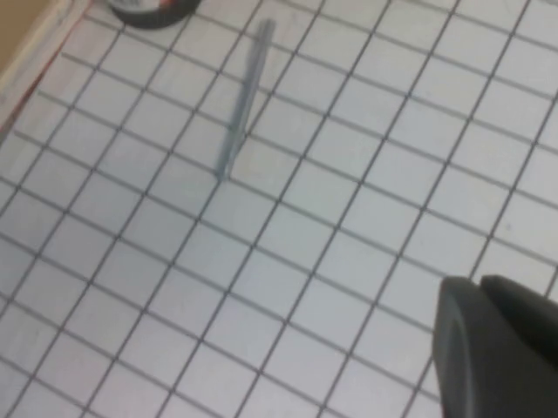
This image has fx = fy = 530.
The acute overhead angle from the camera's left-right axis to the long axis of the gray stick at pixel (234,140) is 75°.
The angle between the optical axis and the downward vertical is 17°.
